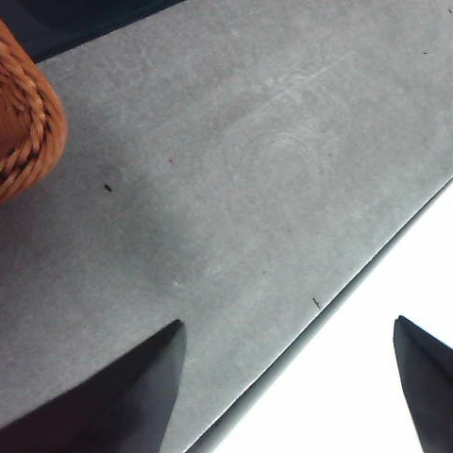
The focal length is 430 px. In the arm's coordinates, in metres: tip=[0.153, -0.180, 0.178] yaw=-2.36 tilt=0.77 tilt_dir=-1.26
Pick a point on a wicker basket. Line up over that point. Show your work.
Wicker basket: pixel (15, 119)
Where the gripper would land: (188, 348)
Gap right in the picture ≈ -0.099 m
Gap up in the picture ≈ 0.102 m
Picture right, in the arm's axes = (cos(yaw), sin(yaw)) = (cos(-2.36), sin(-2.36)) = (-0.710, -0.704)
Picture up, in the arm's axes = (-sin(yaw), cos(yaw)) = (0.704, -0.710)
Move = gap right × picture right + gap up × picture up = -0.099 × (-0.710, -0.704) + 0.102 × (0.704, -0.710) = (0.142, -0.003) m
Goal = tip + move = (0.153, -0.180) + (0.142, -0.003) = (0.295, -0.183) m
Distance to move = √(0.142² + (-0.003)²) = 0.142 m
Lined up before the move (within 0.02 m)? 0.142 ≥ 0.02, so no
